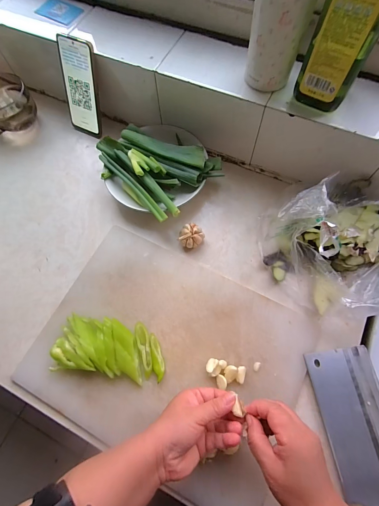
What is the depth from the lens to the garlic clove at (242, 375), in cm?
38.9
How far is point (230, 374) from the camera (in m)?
0.38
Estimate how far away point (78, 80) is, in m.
0.52
